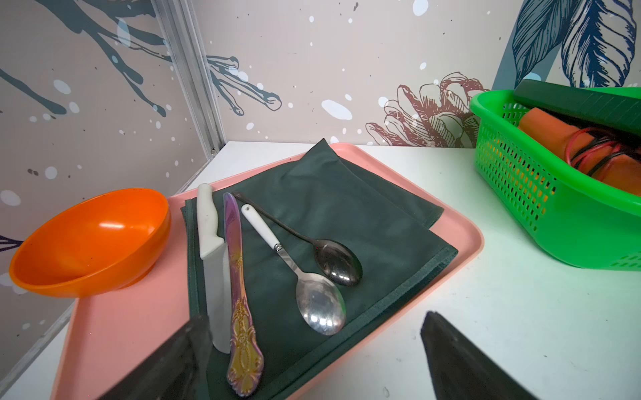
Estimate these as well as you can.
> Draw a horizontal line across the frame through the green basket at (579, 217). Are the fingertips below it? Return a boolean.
true
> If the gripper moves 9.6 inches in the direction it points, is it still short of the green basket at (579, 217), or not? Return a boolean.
false
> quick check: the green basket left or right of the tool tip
right
